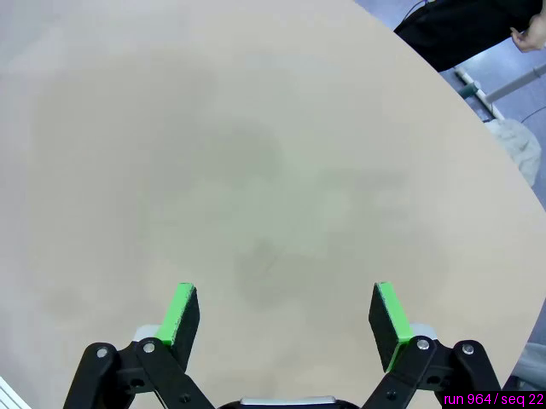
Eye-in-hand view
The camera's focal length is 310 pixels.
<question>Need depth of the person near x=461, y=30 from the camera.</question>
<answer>69.7 centimeters</answer>
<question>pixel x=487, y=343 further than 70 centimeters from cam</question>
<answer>No</answer>
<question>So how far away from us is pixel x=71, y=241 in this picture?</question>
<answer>23.1 centimeters</answer>
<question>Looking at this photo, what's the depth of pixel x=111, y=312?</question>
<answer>23.1 centimeters</answer>
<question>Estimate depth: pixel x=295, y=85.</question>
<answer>28.3 centimeters</answer>
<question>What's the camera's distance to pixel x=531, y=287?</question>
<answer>31.6 centimeters</answer>
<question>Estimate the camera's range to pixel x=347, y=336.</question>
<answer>26.4 centimeters</answer>
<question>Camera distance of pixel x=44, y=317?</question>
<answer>21.7 centimeters</answer>
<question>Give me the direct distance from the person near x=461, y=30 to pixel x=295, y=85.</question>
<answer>80.9 centimeters</answer>
